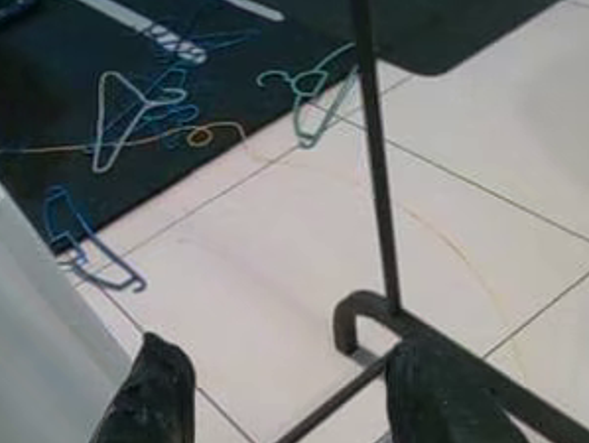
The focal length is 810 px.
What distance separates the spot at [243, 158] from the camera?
~4.2 ft

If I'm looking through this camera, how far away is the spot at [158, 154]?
~4.3 ft

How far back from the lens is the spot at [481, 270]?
~3.5 ft

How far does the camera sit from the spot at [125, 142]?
~4.4 ft

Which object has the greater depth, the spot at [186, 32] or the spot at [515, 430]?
the spot at [186, 32]

